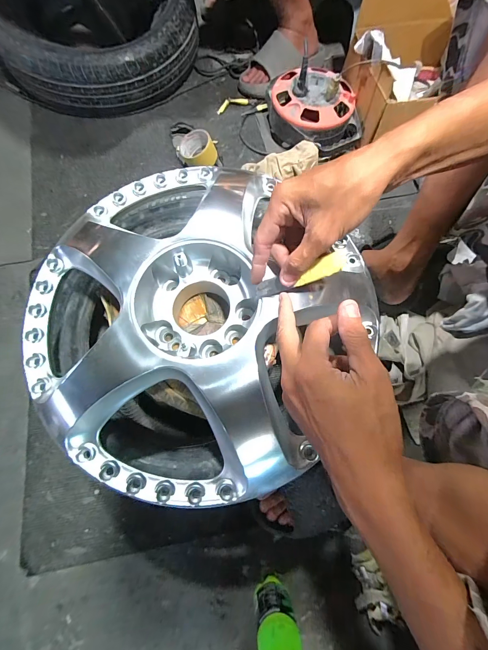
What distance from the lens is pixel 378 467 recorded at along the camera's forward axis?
18.1cm

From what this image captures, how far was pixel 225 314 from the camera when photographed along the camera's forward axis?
16.20 inches

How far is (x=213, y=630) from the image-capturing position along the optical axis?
1.453 ft

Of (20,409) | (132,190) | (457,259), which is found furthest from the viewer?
(457,259)

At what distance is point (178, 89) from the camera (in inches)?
31.89

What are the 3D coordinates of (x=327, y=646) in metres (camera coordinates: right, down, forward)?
(0.132, 0.506, 0.440)

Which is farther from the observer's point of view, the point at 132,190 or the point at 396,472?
the point at 132,190

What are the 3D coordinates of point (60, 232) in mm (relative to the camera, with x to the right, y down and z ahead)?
(-438, -220, 668)

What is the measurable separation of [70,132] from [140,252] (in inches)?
27.31

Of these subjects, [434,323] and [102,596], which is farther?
[434,323]

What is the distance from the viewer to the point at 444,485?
0.24 meters

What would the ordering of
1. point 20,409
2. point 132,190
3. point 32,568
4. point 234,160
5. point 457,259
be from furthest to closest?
1. point 234,160
2. point 457,259
3. point 20,409
4. point 32,568
5. point 132,190

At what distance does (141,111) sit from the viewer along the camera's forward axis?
2.542 feet

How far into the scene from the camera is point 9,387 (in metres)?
0.56

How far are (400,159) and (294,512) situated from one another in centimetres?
49.4

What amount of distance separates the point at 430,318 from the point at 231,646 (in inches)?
26.67

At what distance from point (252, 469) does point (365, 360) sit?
8.70 inches

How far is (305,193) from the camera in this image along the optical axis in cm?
24.3

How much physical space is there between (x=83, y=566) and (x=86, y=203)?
0.75 meters

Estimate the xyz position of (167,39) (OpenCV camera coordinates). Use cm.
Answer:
(-19.3, -71.8, 70.4)

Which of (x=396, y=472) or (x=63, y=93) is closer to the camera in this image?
(x=396, y=472)

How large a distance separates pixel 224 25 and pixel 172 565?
1.47 meters

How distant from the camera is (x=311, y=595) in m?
0.47
